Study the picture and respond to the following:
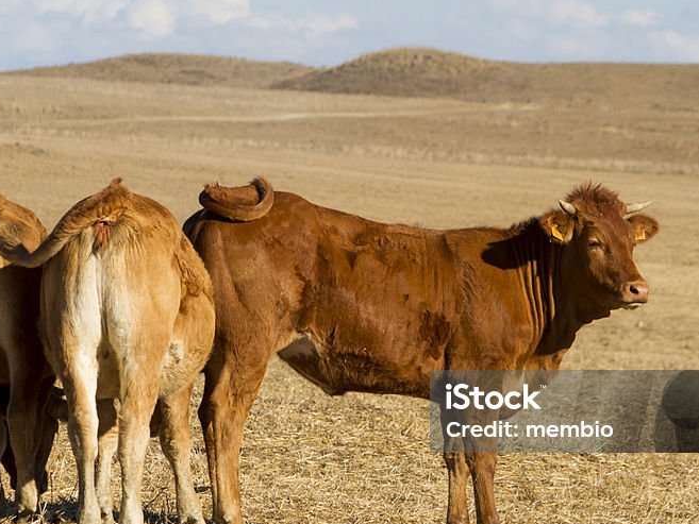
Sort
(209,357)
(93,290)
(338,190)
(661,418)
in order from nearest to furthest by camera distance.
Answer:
(93,290) → (209,357) → (661,418) → (338,190)

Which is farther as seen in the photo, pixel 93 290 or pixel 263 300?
pixel 263 300

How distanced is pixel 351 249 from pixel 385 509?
199 cm

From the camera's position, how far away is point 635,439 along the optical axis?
23275 millimetres

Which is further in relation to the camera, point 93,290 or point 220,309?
point 220,309

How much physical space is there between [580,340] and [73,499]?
80.9 ft

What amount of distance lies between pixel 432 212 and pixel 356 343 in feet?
185

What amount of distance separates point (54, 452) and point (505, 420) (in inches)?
139

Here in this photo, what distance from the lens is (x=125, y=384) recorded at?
1316 centimetres

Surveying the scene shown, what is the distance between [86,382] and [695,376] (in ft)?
44.0

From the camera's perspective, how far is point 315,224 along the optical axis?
54.0 ft

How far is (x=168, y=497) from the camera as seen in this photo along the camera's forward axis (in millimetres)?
17413

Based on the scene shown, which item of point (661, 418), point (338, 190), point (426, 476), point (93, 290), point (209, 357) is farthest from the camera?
point (338, 190)

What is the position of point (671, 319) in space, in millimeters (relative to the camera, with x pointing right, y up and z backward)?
(5633, -1004, -48422)

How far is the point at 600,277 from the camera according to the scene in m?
17.0

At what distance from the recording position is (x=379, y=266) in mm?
16644

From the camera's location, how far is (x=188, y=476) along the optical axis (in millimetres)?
14934

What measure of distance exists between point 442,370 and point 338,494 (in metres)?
1.91

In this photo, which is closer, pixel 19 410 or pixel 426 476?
pixel 19 410

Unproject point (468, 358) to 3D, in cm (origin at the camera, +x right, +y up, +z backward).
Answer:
(72, -59, -1674)

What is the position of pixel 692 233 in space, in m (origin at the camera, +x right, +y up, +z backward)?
(8.87, 0.74, -71.79)

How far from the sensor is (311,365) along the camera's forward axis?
652 inches

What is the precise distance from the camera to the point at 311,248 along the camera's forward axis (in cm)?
1627
